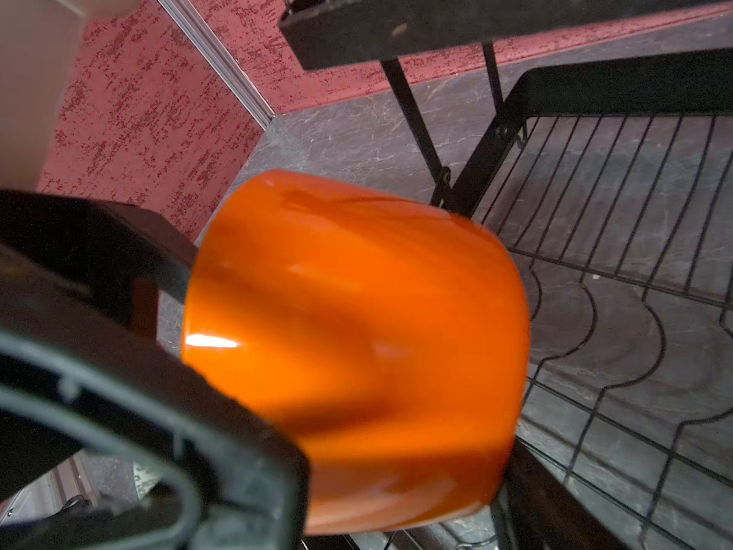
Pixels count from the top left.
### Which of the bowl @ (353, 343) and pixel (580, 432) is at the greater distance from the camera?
Pixel (580, 432).

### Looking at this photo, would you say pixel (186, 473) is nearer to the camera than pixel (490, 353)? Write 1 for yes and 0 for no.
1

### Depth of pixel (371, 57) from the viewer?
About 9.9 centimeters.

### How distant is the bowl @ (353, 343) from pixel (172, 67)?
About 78.1 centimeters.

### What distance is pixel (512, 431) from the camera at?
About 7.6 centimeters.

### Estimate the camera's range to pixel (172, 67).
About 60.0 centimeters.

